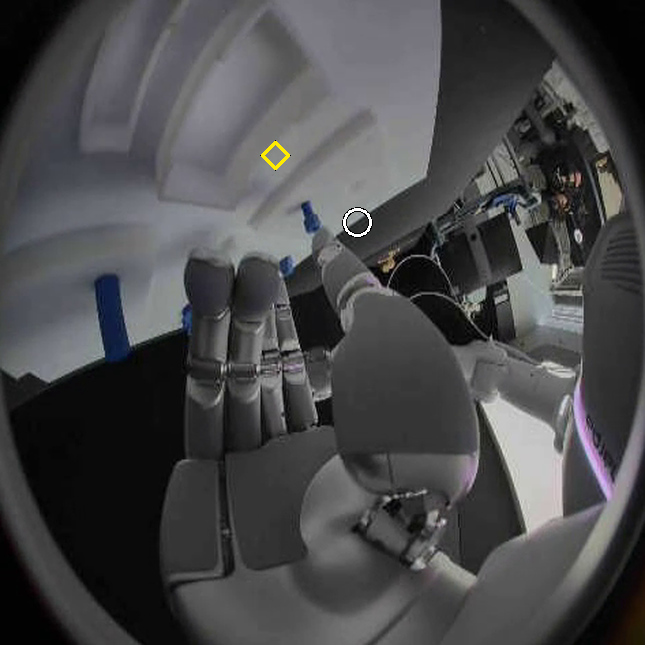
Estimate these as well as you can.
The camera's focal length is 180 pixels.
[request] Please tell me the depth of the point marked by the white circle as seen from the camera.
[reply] 270 millimeters
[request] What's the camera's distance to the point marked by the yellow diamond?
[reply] 85 millimeters
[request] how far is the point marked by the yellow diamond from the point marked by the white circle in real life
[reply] 208 millimeters
